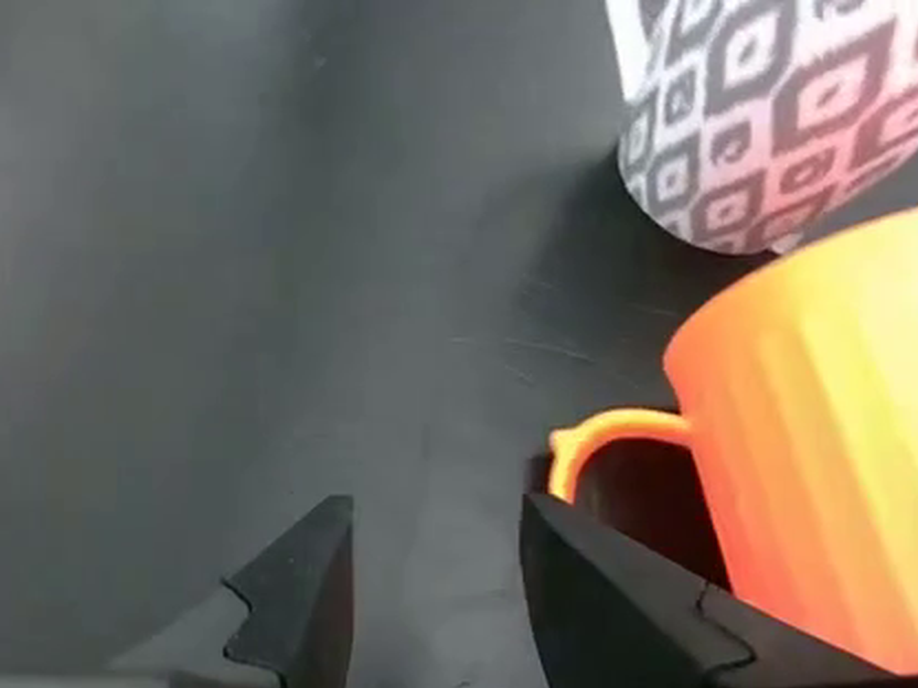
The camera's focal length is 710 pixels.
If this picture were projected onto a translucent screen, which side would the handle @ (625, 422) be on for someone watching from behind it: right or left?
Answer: Left.
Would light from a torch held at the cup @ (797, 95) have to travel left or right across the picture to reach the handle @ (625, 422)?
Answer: Left.
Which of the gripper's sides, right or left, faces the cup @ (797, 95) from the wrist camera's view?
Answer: Right.
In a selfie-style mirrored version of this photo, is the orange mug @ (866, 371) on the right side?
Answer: No.
